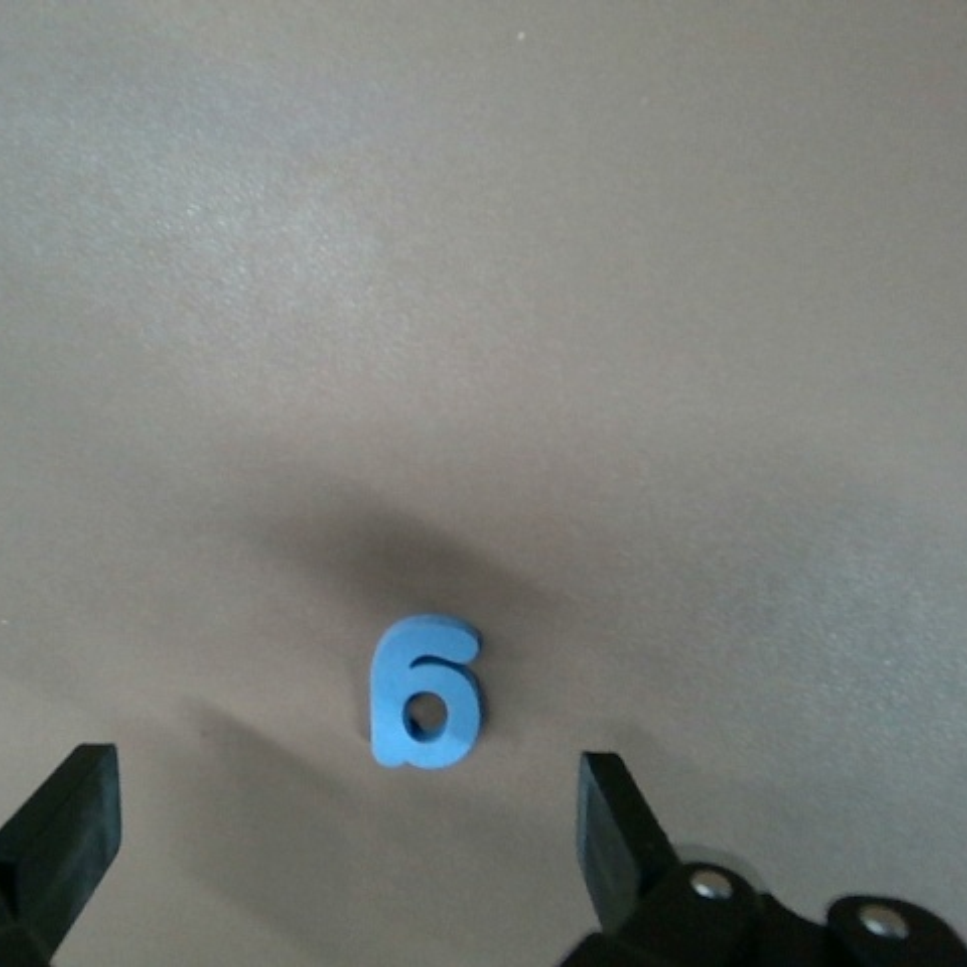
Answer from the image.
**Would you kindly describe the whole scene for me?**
A small blue piece shaped like a 6 or a mirrored letter a lies on a plain greyish-brown surface. Two black gripper fingers reach in from the bottom corners, and soft shadows fall across the surface. Nothing else is lying nearby.

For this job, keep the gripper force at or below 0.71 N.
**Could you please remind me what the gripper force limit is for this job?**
The gripper force limit for this job is 0.71 N.

**how wide the blue letter @ 428,692 is?**
Something like 2.4 centimeters.

**How far is the blue letter @ 428,692 from where the picture was taken?**
17.6 centimeters from the camera.

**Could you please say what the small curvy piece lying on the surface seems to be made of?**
Foam or soft plastic, it seems.

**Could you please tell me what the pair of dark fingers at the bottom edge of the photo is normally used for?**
Gripping and picking up objects.

